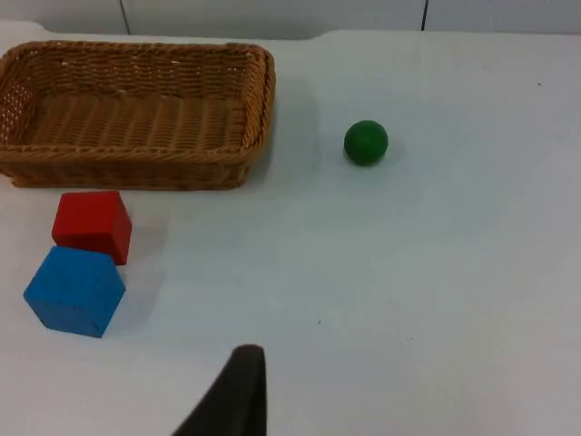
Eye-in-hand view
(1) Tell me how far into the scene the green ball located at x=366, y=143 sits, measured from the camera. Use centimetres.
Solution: 54.0 centimetres.
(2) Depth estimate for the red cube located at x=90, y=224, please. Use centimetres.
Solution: 45.9 centimetres.
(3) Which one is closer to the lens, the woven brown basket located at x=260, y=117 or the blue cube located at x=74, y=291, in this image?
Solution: The blue cube.
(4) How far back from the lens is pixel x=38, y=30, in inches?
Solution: 29.7 inches.
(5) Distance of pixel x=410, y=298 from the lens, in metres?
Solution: 0.463 metres.
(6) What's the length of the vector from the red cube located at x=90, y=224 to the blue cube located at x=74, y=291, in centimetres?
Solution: 6.7 centimetres.
